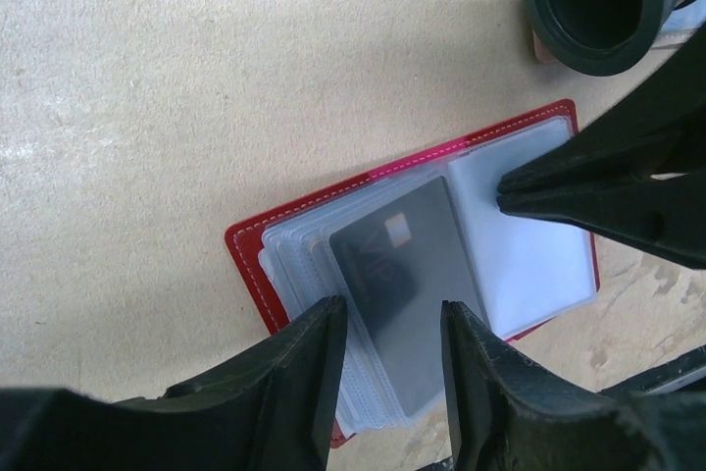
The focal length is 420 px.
Question: Right or left: which way to slide the gripper toward the red card holder at (246,257)?
a) right b) left
Answer: b) left

Question: The dark credit card at (405,285) within 0.83 cm of the fingers' ends?
a) Yes b) No
Answer: b) No

